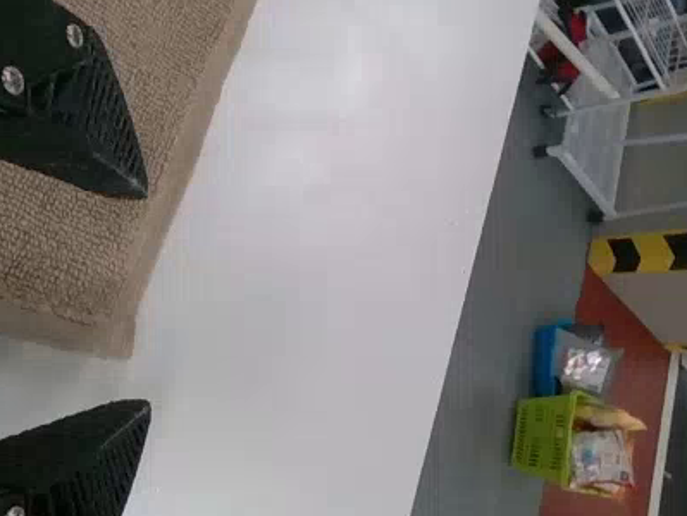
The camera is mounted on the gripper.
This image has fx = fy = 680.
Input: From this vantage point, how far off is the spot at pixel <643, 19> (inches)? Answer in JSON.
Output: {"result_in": 70.0}
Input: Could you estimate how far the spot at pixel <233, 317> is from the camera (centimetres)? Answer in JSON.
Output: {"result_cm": 26.3}
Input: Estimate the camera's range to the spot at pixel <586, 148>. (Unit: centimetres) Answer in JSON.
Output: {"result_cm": 206.5}
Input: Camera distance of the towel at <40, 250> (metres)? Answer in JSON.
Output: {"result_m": 0.215}
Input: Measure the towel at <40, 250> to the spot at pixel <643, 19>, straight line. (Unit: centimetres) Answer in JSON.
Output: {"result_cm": 190.4}
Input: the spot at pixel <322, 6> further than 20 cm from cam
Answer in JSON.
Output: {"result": true}
